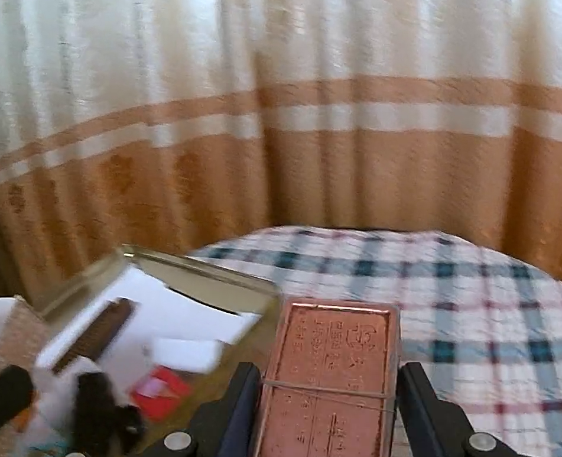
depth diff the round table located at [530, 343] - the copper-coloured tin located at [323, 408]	128 millimetres.
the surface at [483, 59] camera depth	310 millimetres.
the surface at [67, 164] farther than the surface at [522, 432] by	488 millimetres.
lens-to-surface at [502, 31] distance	285 millimetres.
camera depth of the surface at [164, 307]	320 millimetres.
